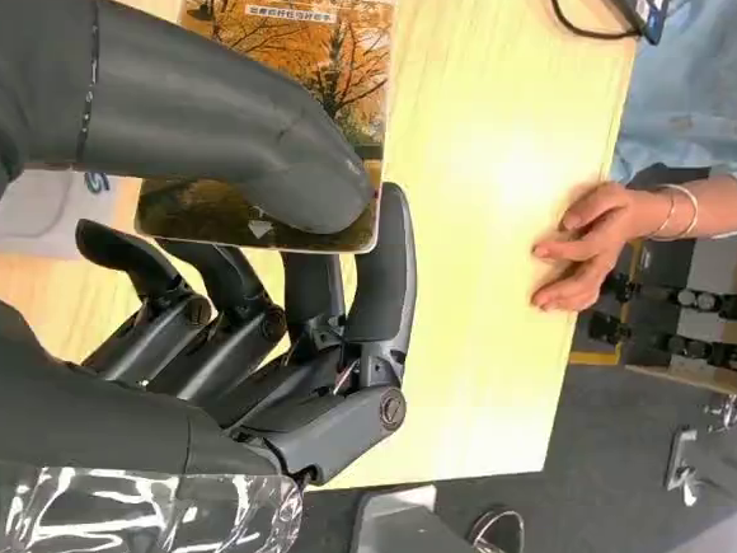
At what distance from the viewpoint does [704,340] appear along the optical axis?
194.8cm

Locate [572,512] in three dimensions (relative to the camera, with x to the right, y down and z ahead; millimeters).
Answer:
(836, 970, 2234)

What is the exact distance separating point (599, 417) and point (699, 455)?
41.92 inches

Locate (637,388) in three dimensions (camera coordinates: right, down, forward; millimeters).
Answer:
(1238, 516, 2529)

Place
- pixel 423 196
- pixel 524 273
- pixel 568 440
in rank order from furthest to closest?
pixel 568 440 > pixel 524 273 > pixel 423 196

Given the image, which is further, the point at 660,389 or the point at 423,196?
the point at 660,389

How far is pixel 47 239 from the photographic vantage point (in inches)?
8.19

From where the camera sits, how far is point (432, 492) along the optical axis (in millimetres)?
1561

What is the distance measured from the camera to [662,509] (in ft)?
9.540

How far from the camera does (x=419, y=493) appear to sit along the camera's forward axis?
4.962ft

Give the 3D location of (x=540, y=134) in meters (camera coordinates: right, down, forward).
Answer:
(0.141, -0.117, 0.455)

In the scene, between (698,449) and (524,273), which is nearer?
(524,273)

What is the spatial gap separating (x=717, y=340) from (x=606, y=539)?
1130mm

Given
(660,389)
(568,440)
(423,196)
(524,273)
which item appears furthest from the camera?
(660,389)

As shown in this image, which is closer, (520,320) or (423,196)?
(423,196)

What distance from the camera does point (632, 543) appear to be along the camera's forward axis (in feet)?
8.797

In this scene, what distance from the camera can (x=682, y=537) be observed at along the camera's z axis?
122.73 inches

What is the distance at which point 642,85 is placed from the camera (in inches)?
33.04

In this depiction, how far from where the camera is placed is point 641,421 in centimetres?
260.1

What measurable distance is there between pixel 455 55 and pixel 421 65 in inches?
1.41

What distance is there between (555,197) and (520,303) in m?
0.100

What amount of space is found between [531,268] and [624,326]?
177.4 centimetres

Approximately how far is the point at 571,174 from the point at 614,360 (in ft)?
6.532
